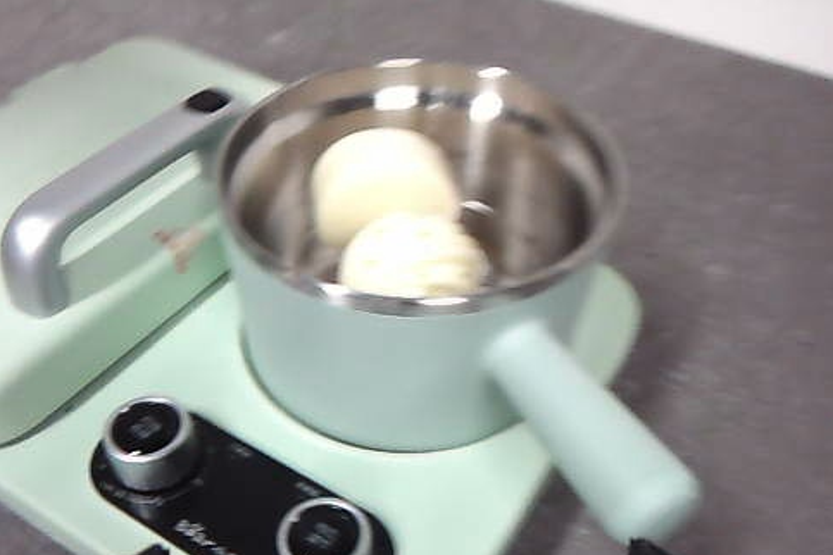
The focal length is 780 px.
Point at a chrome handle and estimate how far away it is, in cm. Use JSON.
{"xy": [92, 204], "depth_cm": 31.3}
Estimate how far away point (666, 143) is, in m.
0.575
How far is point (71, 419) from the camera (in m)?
0.326
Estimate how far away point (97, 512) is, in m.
0.298
